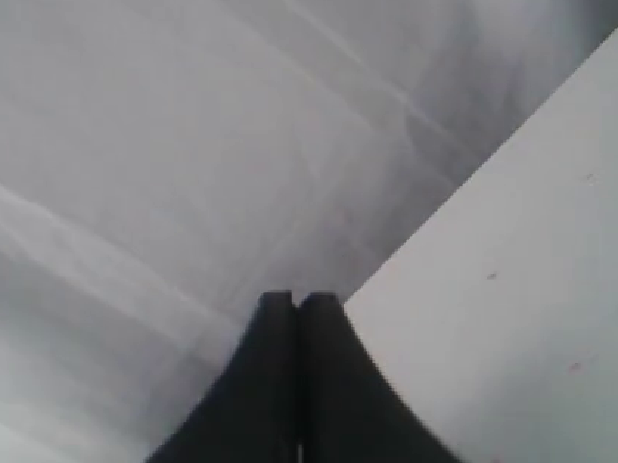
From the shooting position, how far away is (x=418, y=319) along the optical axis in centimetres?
66.1

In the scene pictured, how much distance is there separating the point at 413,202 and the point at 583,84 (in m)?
0.224

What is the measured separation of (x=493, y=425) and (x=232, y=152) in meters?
0.369

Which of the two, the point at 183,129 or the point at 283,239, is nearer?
the point at 183,129

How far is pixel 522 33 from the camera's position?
749mm

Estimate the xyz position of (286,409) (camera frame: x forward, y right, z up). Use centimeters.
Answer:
(8.6, -0.3, -2.0)

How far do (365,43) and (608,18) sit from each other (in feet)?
0.862

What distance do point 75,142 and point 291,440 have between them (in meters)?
0.686

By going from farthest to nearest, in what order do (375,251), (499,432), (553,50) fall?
(375,251) → (553,50) → (499,432)

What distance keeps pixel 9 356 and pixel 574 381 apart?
58.8 cm

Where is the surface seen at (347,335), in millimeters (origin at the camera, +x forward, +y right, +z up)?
(100, 5, -14)

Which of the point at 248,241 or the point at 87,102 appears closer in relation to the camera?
the point at 87,102

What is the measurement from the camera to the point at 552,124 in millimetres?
682

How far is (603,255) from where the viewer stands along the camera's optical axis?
0.550 m

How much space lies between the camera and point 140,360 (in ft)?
2.771

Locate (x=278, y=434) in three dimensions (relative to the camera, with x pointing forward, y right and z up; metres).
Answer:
(0.080, -0.003, -0.021)

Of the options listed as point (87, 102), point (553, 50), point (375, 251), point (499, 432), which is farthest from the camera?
point (375, 251)

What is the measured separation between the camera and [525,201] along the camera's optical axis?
646 millimetres

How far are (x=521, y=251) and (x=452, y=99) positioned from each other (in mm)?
221

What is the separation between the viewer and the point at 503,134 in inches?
31.61

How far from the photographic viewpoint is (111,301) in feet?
2.646

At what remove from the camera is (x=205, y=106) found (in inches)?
28.45
